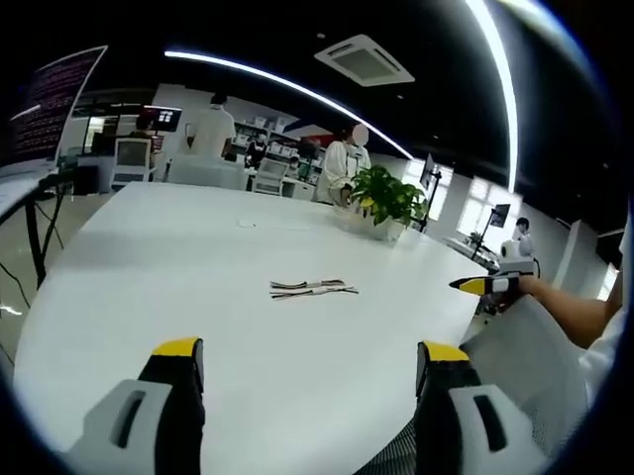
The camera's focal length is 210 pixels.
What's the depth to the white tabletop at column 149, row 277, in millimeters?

About 246 mm.

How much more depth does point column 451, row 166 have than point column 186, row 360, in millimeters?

The gap is 4698 mm.

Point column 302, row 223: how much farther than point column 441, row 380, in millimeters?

Roughly 753 mm.

